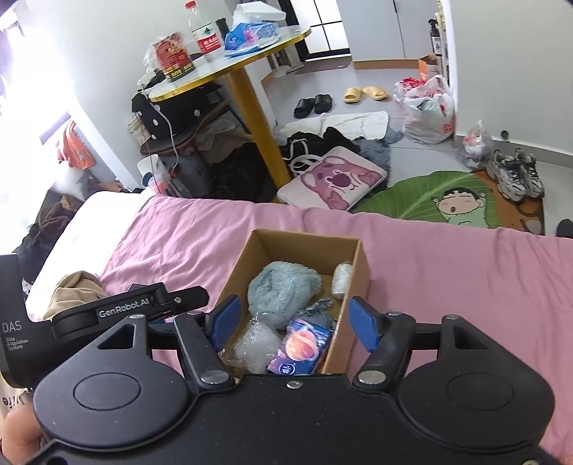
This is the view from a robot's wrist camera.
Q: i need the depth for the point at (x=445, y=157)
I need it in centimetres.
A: 105.6 centimetres.
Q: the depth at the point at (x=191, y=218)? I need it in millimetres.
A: 567 millimetres.
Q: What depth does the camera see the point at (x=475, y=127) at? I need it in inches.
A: 34.2 inches.
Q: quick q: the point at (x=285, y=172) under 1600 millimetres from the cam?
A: Yep.
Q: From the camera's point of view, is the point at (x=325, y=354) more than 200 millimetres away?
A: Yep.
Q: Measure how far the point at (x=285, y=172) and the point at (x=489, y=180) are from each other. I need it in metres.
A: 0.894 metres.
